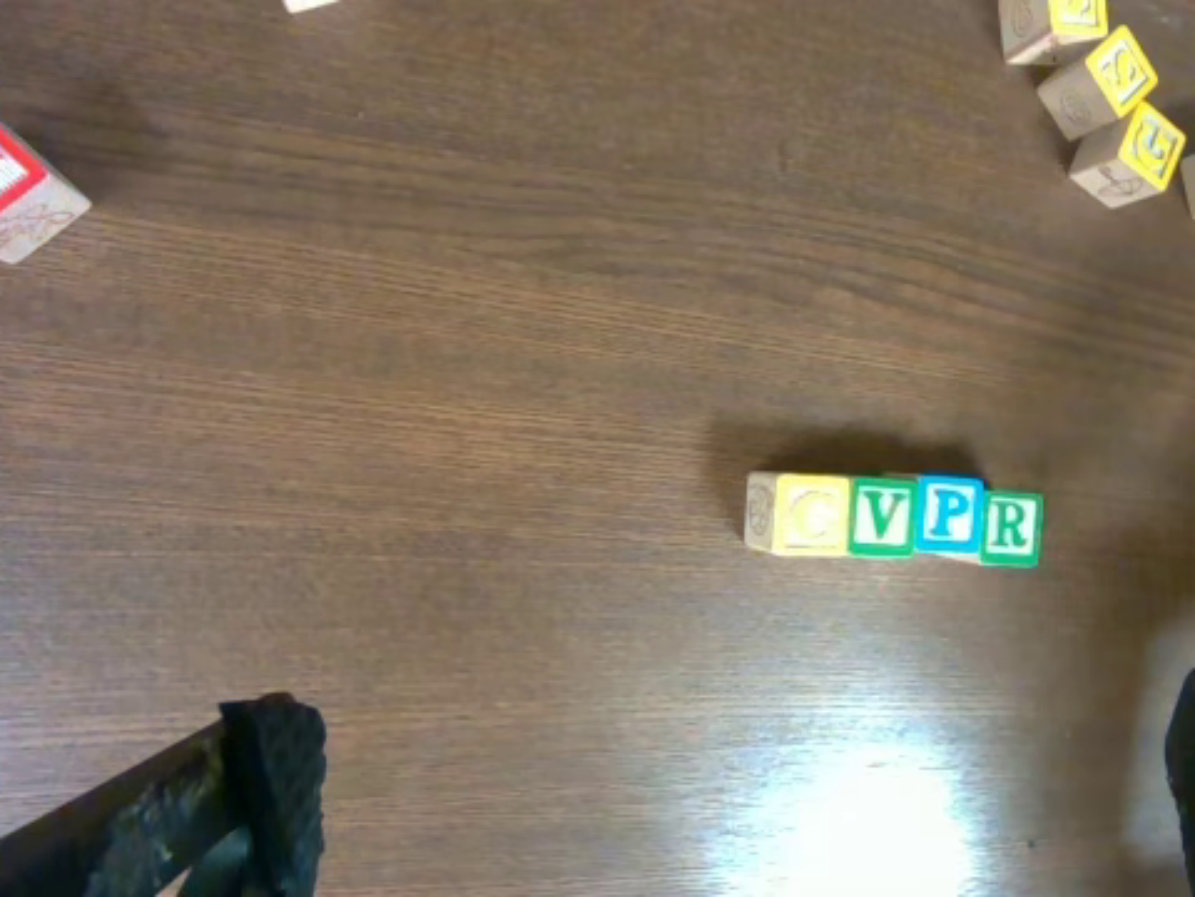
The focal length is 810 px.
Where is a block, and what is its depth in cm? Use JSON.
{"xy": [1099, 85], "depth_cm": 34.7}
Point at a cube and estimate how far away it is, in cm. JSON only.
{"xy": [1126, 160], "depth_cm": 35.2}
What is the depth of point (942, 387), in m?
0.356
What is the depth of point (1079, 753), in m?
0.384
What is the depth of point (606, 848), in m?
0.308
